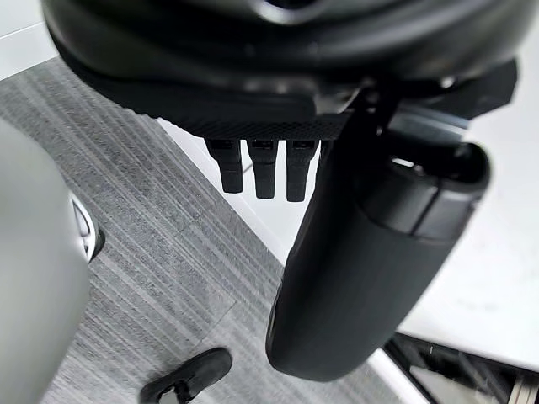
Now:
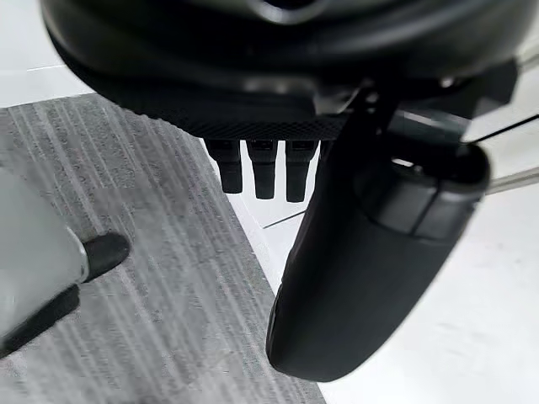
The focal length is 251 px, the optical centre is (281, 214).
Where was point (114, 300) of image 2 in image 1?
[107, 286]
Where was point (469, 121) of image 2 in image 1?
on the gripper
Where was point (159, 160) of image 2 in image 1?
[102, 136]
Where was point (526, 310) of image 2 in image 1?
hidden
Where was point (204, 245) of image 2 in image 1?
[179, 213]
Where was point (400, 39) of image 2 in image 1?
on the gripper
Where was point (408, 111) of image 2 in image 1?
on the gripper
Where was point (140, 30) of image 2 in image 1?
on the gripper
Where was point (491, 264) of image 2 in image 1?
hidden
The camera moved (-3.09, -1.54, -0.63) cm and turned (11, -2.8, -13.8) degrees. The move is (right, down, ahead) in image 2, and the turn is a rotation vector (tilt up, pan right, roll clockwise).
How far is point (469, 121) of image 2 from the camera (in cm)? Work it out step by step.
Same point in image 1: it moves with the camera, so can't triangulate
Depth by eye ≈ 4.7 cm
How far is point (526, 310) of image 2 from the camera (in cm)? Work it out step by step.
Same point in image 1: hidden, so can't triangulate
Depth by eye ≈ 20.0 cm
